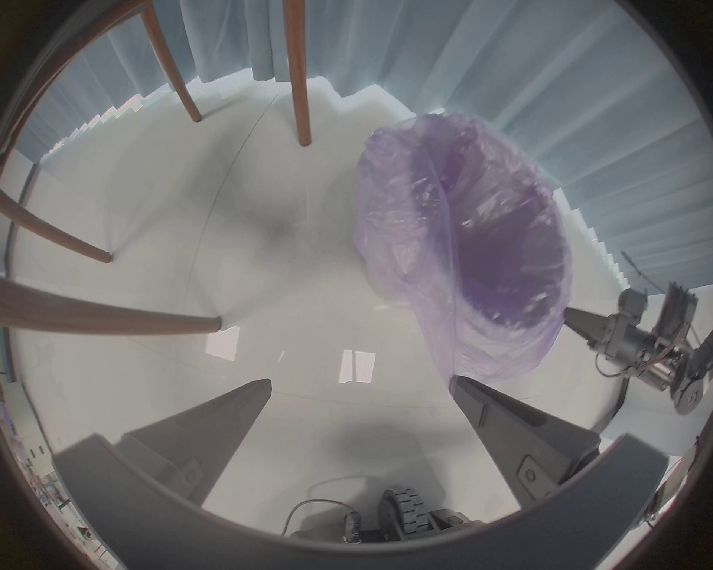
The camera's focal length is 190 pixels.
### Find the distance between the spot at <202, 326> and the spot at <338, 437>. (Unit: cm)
around 30.7 cm

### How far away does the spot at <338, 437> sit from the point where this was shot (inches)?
around 12.0 in

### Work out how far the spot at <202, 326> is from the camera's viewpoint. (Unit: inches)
around 9.7 in

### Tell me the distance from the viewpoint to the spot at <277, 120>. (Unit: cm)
around 35.9 cm

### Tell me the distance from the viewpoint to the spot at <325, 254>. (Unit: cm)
around 34.9 cm

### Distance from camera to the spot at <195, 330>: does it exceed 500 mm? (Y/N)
N

